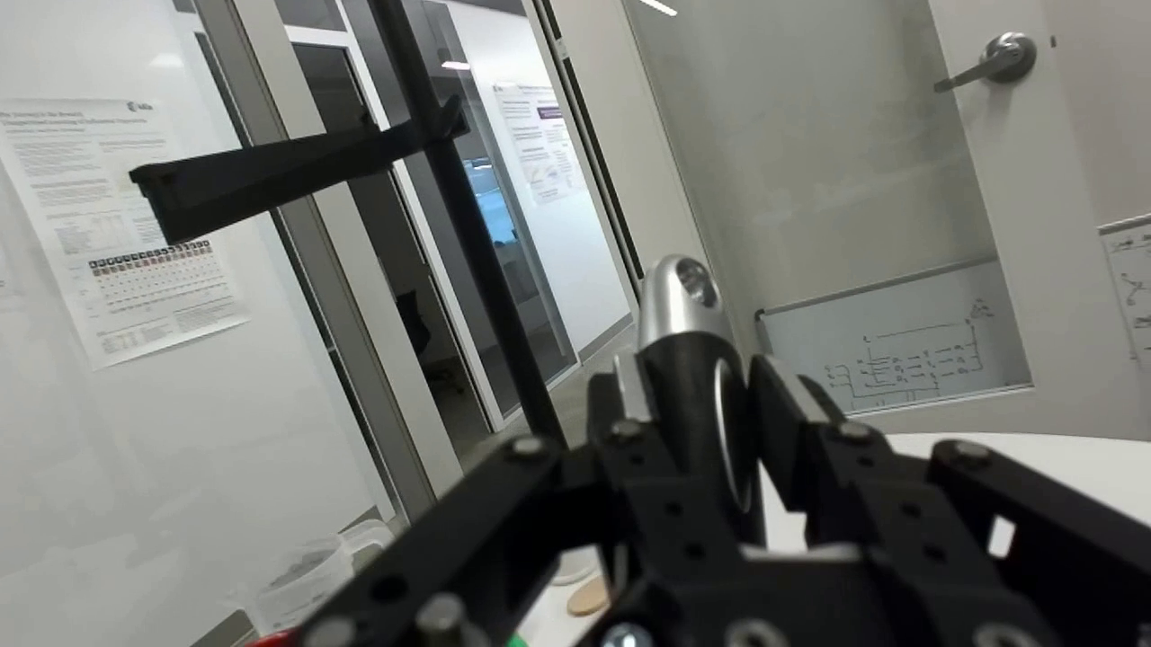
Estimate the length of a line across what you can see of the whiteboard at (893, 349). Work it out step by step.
Physical span: about 31.2 cm
Opposite edges: (879, 289), (906, 403)
Span in pixels = sqrt((906 - 879)^2 + (403 - 289)^2) = 117 px
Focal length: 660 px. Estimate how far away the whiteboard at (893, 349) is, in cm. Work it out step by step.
Distance from the camera = focal length * physical span / span in pixels = 660 * 31.2 / 117 = 176.0 cm
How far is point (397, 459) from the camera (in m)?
0.940
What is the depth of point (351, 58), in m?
3.321
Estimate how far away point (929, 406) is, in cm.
160.7
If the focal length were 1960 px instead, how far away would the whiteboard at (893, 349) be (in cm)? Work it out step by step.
Distance from the camera = focal length * physical span / span in pixels = 1960 * 31.2 / 117 = 522.7 cm
